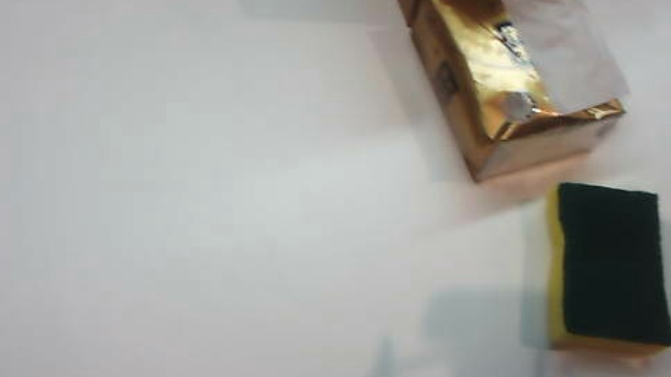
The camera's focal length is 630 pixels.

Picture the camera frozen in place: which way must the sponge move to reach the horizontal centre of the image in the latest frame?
left

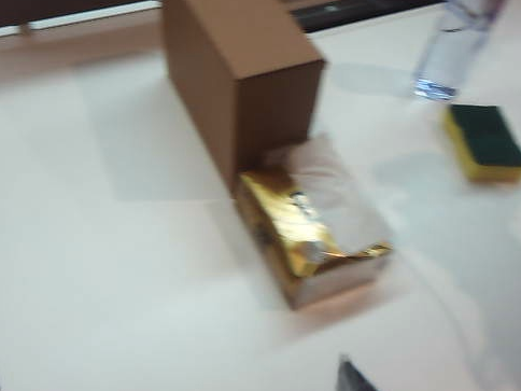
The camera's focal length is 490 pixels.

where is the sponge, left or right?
right

